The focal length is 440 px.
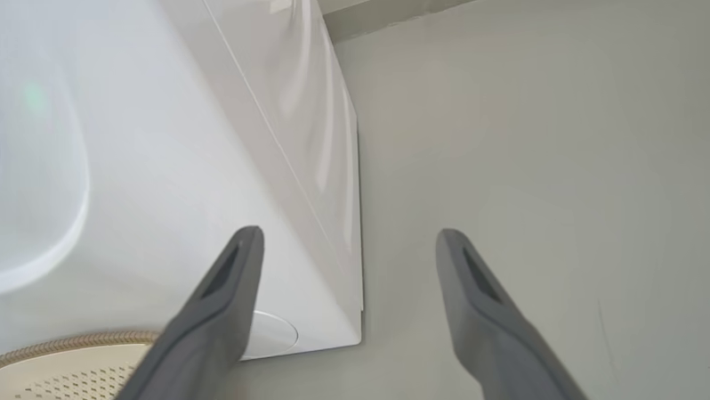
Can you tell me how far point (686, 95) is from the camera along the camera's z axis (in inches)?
21.31

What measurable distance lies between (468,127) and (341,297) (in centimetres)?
34.7

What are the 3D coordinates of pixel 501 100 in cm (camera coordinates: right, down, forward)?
(21.8, -14.9, 64.6)

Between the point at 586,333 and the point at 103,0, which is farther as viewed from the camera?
the point at 586,333

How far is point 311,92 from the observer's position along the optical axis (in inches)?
17.40

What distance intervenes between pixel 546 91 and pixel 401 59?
0.898 feet

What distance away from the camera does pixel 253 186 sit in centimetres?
27.8

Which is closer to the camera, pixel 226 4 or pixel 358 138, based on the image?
pixel 226 4

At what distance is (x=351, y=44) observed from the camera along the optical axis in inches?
35.28

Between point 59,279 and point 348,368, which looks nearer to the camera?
point 59,279

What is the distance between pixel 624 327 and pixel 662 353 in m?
0.032

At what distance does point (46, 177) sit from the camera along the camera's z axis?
0.964 ft

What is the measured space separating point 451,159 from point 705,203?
273 mm

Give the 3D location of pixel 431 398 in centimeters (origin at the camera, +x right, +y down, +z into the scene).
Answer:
(6.7, 17.6, 40.2)

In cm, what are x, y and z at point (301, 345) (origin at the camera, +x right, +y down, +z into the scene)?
(-5.3, 14.2, 43.7)

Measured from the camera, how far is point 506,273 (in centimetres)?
45.9

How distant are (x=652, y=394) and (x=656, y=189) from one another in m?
0.219

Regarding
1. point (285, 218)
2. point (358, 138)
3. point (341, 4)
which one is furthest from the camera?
point (341, 4)

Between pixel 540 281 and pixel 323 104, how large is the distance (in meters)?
0.289

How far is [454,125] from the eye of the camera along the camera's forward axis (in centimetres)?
63.7

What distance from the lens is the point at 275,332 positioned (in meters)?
0.417

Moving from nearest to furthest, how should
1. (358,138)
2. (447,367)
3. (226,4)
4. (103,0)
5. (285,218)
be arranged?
(103,0)
(226,4)
(285,218)
(447,367)
(358,138)

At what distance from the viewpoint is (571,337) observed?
1.310 feet
